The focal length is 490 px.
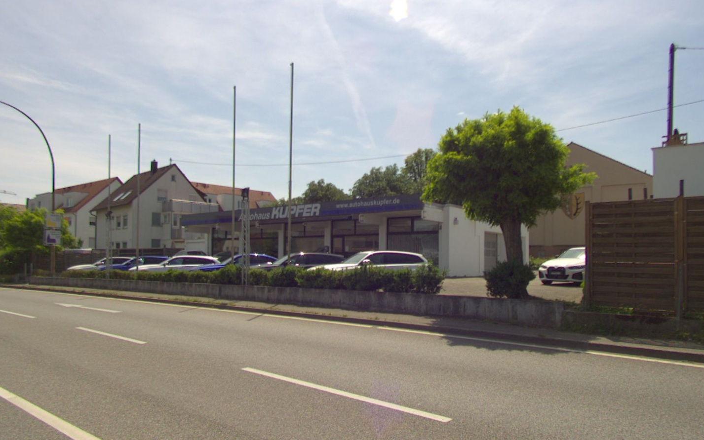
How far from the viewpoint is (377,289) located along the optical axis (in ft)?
40.2

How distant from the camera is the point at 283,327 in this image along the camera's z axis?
9.94 m

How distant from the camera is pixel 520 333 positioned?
8.18m

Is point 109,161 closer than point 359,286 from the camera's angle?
No

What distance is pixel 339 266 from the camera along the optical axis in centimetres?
1571

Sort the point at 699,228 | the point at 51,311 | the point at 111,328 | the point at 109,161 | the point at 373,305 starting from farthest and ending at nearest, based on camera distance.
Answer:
the point at 109,161, the point at 51,311, the point at 373,305, the point at 111,328, the point at 699,228

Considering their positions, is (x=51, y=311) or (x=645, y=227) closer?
(x=645, y=227)

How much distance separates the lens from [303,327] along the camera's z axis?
10.1 meters

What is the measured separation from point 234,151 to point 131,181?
49.3 m

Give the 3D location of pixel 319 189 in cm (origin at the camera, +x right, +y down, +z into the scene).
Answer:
(-418, -374, 6245)

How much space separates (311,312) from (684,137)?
1491cm

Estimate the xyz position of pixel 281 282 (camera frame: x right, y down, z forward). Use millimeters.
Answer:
(-2067, 1775, 14306)

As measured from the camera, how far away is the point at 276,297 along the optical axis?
46.8ft

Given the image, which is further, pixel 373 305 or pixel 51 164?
pixel 51 164

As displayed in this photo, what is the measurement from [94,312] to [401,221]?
17.0 metres

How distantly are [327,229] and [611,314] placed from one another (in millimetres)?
22407

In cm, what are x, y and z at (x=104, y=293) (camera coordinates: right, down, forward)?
(-1027, 296, 2006)

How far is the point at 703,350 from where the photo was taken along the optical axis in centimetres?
653

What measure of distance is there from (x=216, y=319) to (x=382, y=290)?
4.02 m

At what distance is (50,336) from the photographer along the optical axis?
9.18 m

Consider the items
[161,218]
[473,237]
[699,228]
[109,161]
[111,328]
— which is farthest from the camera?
[161,218]

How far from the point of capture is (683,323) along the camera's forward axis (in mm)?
7454

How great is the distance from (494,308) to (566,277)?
9885 millimetres
